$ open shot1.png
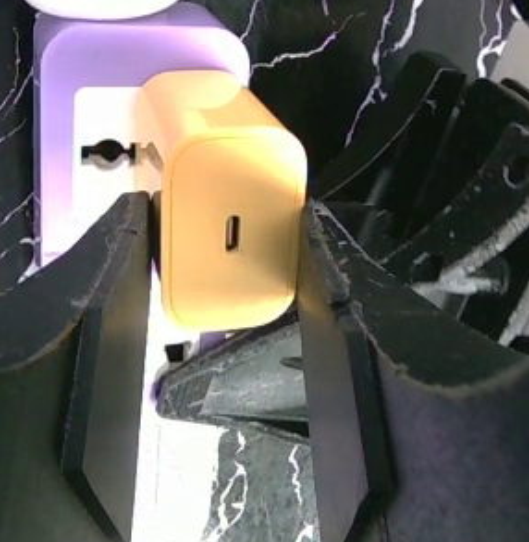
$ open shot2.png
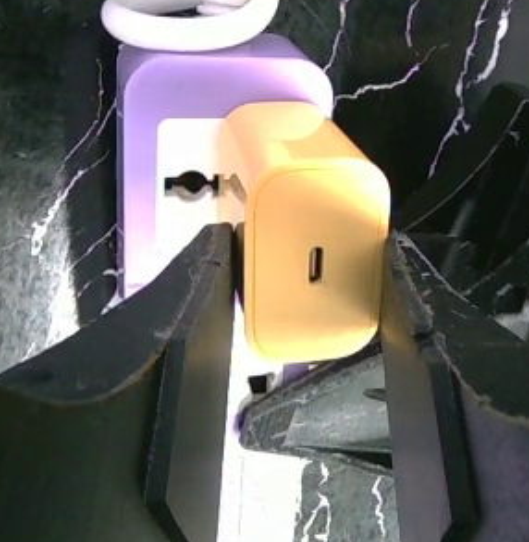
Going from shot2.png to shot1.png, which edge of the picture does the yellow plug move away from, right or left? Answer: right
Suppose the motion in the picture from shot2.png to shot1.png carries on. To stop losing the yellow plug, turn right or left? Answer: left
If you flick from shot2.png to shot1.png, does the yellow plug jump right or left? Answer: left
